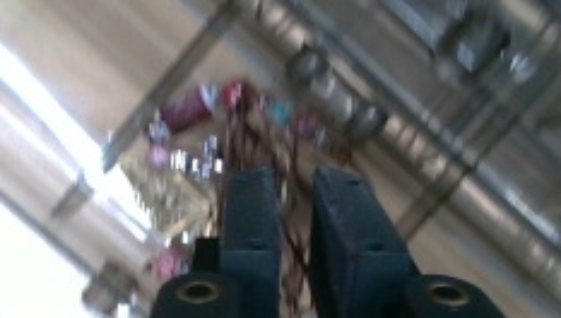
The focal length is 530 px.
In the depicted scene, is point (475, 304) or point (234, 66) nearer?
point (475, 304)

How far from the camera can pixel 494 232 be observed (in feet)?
0.606

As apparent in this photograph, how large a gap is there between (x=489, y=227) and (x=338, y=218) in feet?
0.380

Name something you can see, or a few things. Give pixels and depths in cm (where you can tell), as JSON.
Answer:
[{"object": "twisted brown wire", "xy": [290, 266]}, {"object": "box wall", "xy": [39, 37], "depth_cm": 17.6}]

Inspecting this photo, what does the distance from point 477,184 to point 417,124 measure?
1.17 inches

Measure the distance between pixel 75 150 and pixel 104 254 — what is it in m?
0.036

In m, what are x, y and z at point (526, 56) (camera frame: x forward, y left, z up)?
(0.190, -0.086, 0.035)

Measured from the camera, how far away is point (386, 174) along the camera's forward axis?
0.600 feet

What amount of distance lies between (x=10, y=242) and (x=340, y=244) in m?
0.133

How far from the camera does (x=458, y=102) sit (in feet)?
0.615

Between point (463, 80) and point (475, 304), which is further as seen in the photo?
point (463, 80)

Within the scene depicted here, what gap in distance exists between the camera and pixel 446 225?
0.602 ft

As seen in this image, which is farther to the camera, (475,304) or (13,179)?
(13,179)

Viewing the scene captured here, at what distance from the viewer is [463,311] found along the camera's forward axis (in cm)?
7.0

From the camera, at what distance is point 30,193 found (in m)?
0.171

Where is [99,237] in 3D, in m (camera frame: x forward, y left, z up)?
(0.172, 0.061, -0.026)

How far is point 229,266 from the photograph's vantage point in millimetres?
77

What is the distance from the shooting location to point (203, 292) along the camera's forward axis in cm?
7.4
